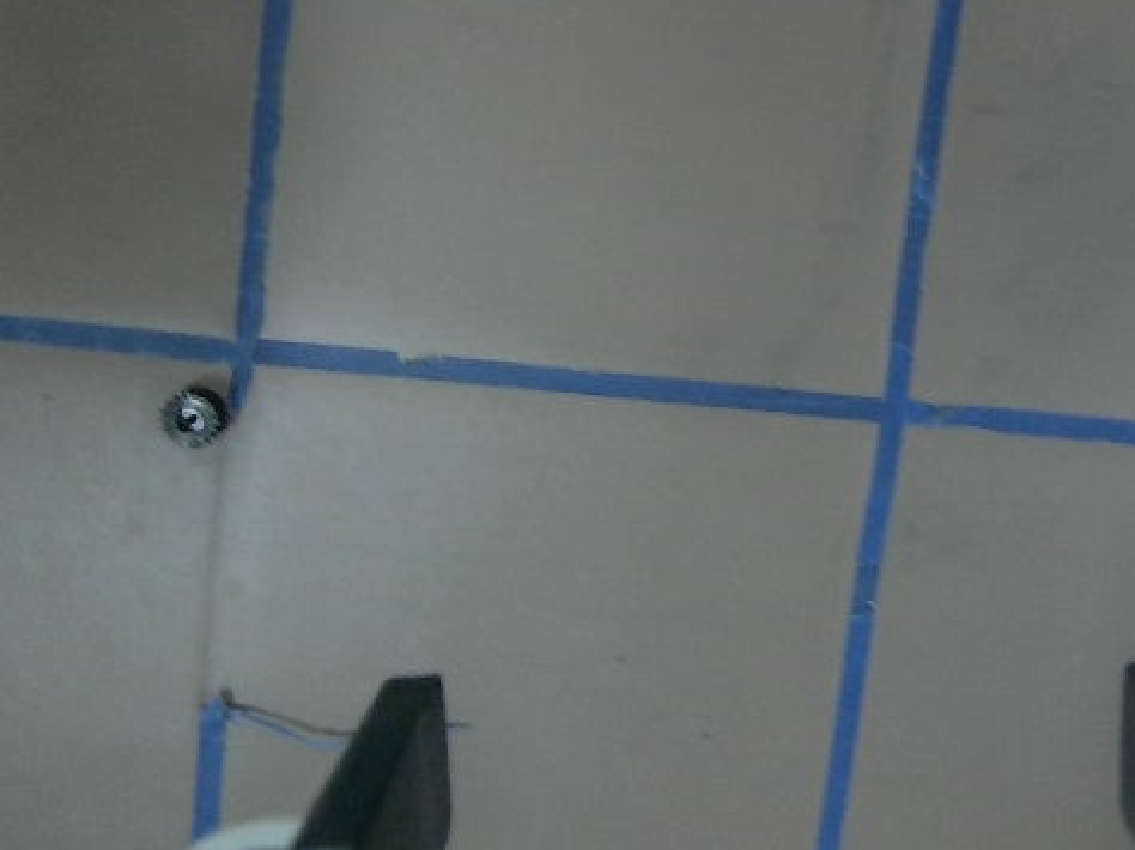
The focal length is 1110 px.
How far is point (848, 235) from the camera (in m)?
0.427
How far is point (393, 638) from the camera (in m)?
0.432
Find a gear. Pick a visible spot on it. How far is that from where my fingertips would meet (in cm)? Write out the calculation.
Where the fingertips would meet: pixel (776, 695), depth ~ 16.0 cm
Gear: pixel (197, 415), depth ~ 41.3 cm
Ahead = object depth - fingertip depth = 41.3 - 16.0 = 25.3 cm
Right of the fingertips ~ -19.6 cm
Down from the fingertips ~ -1.3 cm
Total distance = sqrt(ahead**2 + right**2 + down**2) = sqrt(25.3**2 + (-19.6)**2 + (-1.3)**2) = 32.0 cm
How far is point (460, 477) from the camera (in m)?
0.427
